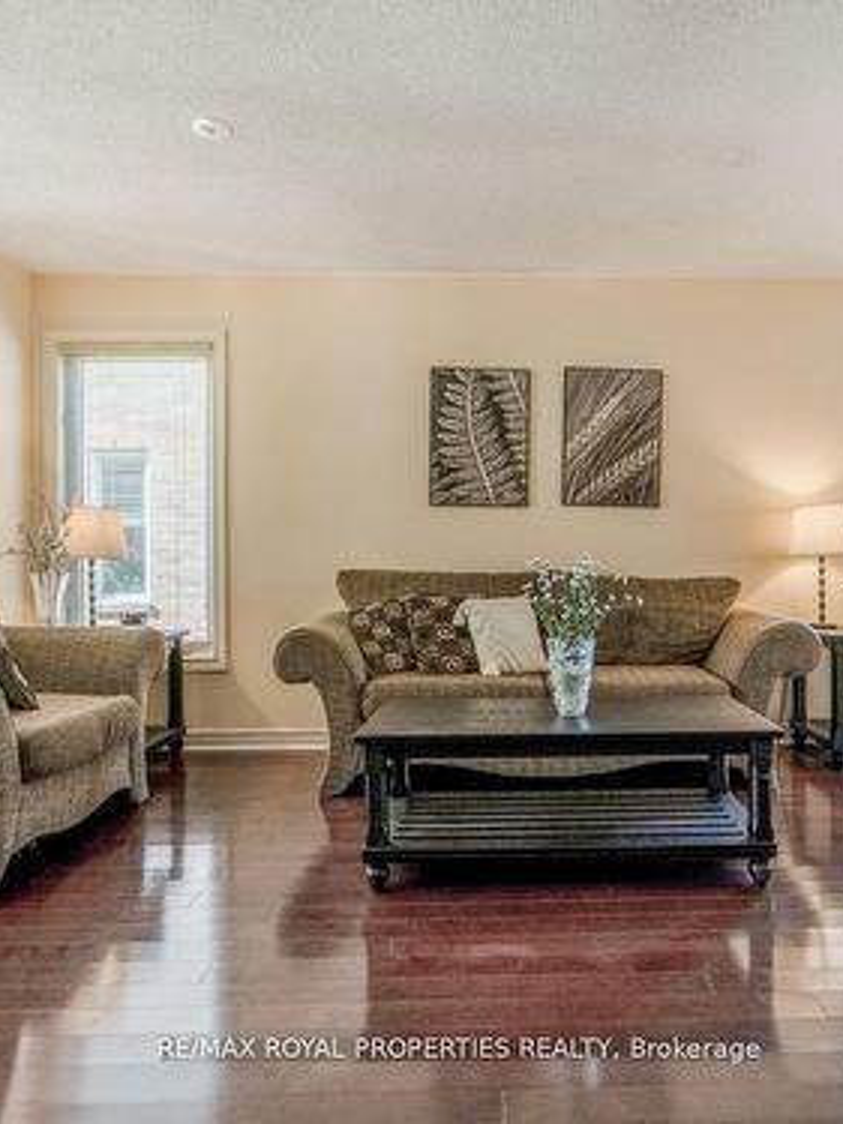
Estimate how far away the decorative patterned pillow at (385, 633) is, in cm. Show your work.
Endpoints: (374, 602), (388, 674)
Actual span ≈ 33.1 cm
Span in the image = √((388 − 374)² + (674 − 602)²) = 73 px
Focal length ≈ 900 px
Distance from the camera = focal length × actual span / span in the image = 900 × 33.1 / 73 = 408.1 cm
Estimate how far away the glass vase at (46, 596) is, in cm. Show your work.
Endpoints: (49, 570), (49, 624)
Actual span ≈ 26.6 cm
Span in the image = 624 − 570 = 54 px
Distance from the camera = focal length × actual span / span in the image = 900 × 26.6 / 54 = 443.3 cm
